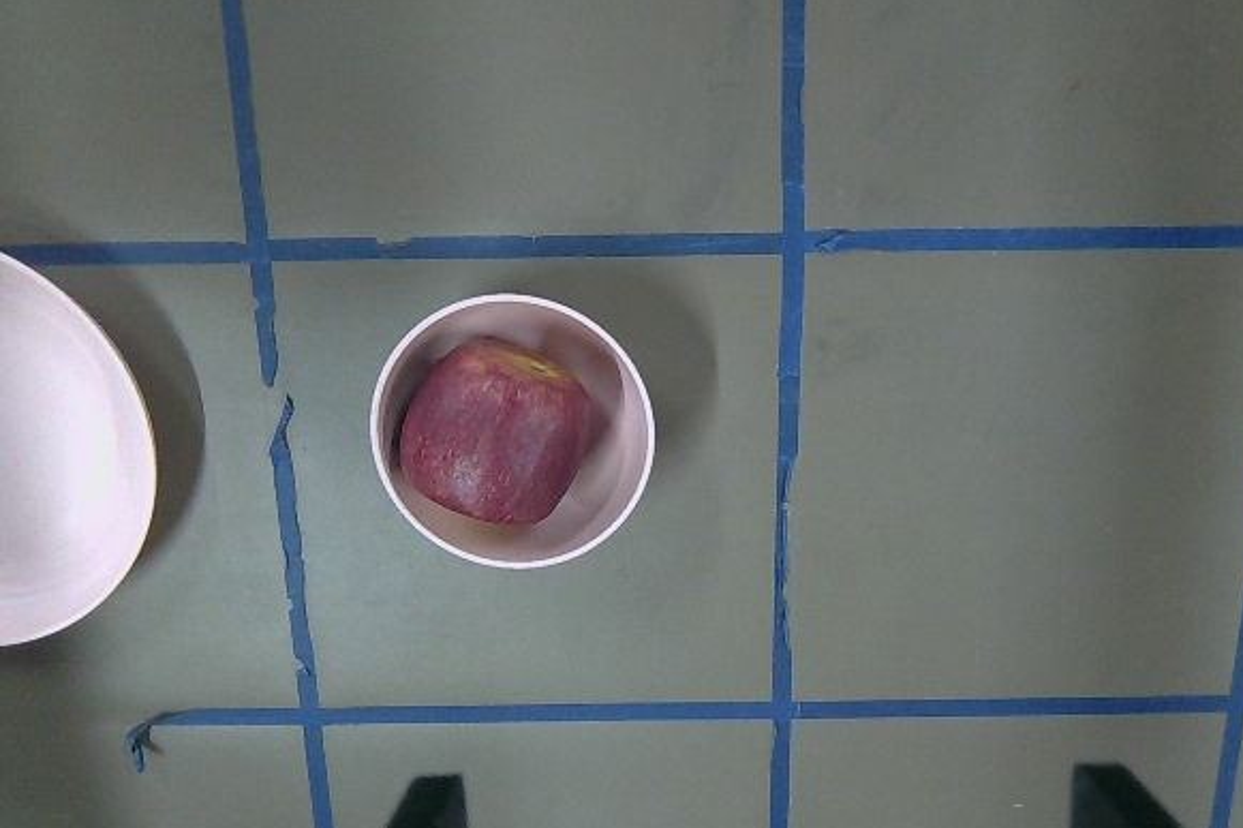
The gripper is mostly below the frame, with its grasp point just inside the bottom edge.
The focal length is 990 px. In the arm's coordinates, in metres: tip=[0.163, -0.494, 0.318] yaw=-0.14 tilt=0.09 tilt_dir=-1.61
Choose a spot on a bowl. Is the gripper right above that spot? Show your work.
Bowl: at (625, 456)
Spot straight below the gripper: (712, 428)
Gap right in the image: about -0.040 m
Gap up in the image: about -0.008 m
Image right, in the arm's axes = (cos(yaw), sin(yaw)) = (cos(-0.14), sin(-0.14)) = (0.990, -0.140)
Image up, in the arm's axes = (-sin(yaw), cos(yaw)) = (0.140, 0.990)
Move = gap right * image right + gap up * image up = -0.040 * (0.990, -0.140) + (-0.008) * (0.140, 0.990) = (-0.041, -0.002) m
Target = tip + move = (0.163, -0.494) + (-0.041, -0.002) = (0.122, -0.496) m
Distance to move = sqrt((-0.041)^2 + (-0.002)^2) = 0.041 m
Lined up (within 0.02 m)? 0.041 >= 0.02, so no
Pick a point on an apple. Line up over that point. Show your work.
Apple: at (493, 435)
Spot straight below the gripper: (712, 428)
Gap right in the image: about -0.093 m
Gap up in the image: about 0.011 m
Image right, in the arm's axes = (cos(yaw), sin(yaw)) = (cos(-0.14), sin(-0.14)) = (0.990, -0.140)
Image up, in the arm's axes = (-sin(yaw), cos(yaw)) = (0.140, 0.990)
Move = gap right * image right + gap up * image up = -0.093 * (0.990, -0.140) + 0.011 * (0.140, 0.990) = (-0.091, 0.024) m
Target = tip + move = (0.163, -0.494) + (-0.091, 0.024) = (0.072, -0.470) m
Distance to move = sqrt((-0.091)^2 + 0.024^2) = 0.094 m
Lined up before the move (within 0.02 m)? 0.094 >= 0.02, so no
